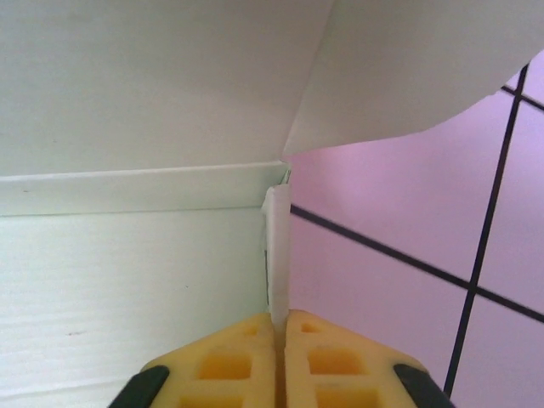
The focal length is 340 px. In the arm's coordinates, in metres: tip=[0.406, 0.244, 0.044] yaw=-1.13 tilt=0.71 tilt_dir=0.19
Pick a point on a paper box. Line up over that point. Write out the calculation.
Paper box: pixel (106, 166)
Where the gripper would land: (260, 319)
Gap right in the image ≈ -0.056 m
Gap up in the image ≈ 0.055 m
Image right, in the arm's axes = (cos(yaw), sin(yaw)) = (cos(-1.13), sin(-1.13)) = (0.427, -0.904)
Image up, in the arm's axes = (-sin(yaw), cos(yaw)) = (0.904, 0.427)
Move = gap right × image right + gap up × image up = -0.056 × (0.427, -0.904) + 0.055 × (0.904, 0.427) = (0.026, 0.074) m
New position = tip + move = (0.406, 0.244) + (0.026, 0.074) = (0.432, 0.318) m
Length of the move = √(0.026² + 0.074²) = 0.078 m
Already lined up (within 0.02 m)? 0.078 ≥ 0.02, so no
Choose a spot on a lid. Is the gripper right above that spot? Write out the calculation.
Lid: pixel (389, 54)
Where the gripper would land: (260, 319)
Gap right in the image ≈ 0.059 m
Gap up in the image ≈ 0.114 m
Image right, in the arm's axes = (cos(yaw), sin(yaw)) = (cos(-1.13), sin(-1.13)) = (0.427, -0.904)
Image up, in the arm's axes = (-sin(yaw), cos(yaw)) = (0.904, 0.427)
Move = gap right × image right + gap up × image up = 0.059 × (0.427, -0.904) + 0.114 × (0.904, 0.427) = (0.128, -0.005) m
New position = tip + move = (0.406, 0.244) + (0.128, -0.005) = (0.534, 0.239) m
Length of the move = √(0.128² + (-0.005)²) = 0.128 m
Lined up (within 0.02 m)? 0.128 ≥ 0.02, so no
